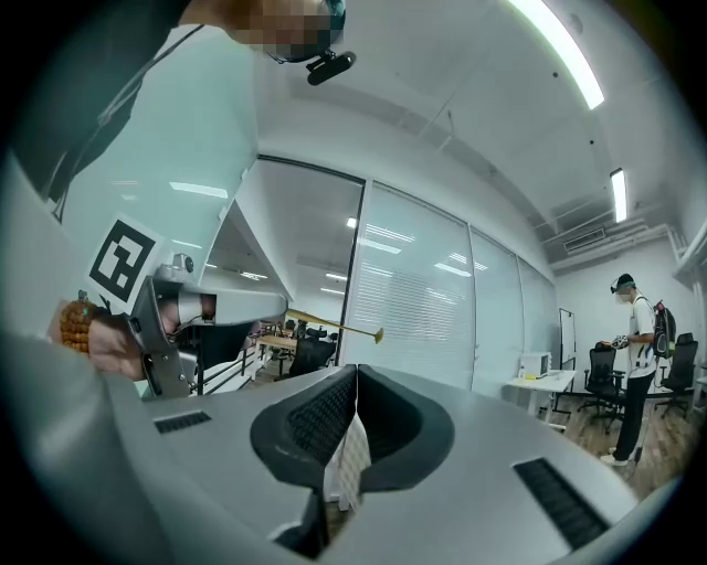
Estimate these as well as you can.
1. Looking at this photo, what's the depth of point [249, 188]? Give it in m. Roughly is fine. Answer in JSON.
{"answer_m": 1.4}
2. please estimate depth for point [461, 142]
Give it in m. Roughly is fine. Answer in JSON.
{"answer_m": 1.5}
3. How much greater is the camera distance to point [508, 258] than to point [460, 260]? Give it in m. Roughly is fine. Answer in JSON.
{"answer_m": 0.3}
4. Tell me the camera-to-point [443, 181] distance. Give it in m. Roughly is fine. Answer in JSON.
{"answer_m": 1.5}
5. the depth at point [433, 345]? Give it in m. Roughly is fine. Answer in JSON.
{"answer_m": 1.1}
